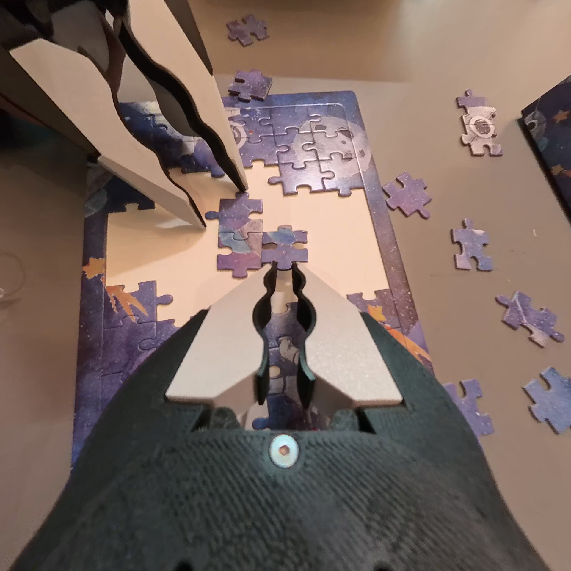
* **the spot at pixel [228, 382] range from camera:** 68 mm.
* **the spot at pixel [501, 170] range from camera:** 199 mm.
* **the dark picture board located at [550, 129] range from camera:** 196 mm.
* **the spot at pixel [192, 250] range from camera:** 165 mm.
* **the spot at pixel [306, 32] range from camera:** 226 mm.
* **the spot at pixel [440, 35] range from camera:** 236 mm.
